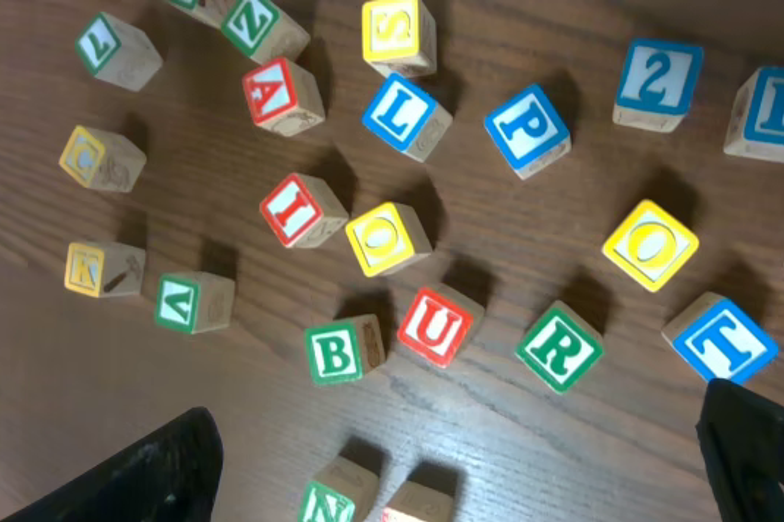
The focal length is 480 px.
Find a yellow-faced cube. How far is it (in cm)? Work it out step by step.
Position in the image: (649, 247)
Opposite edges: (623, 223), (679, 269)
Apparent span = sqrt((679 - 623)**2 + (269 - 223)**2) = 72 px
Real span ~ 3.0 cm
Distance = focal length * real span / apparent span = 480 * 3.0 / 72 = 20.0 cm
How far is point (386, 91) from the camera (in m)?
0.236
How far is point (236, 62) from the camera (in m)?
0.297
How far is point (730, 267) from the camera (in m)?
0.221
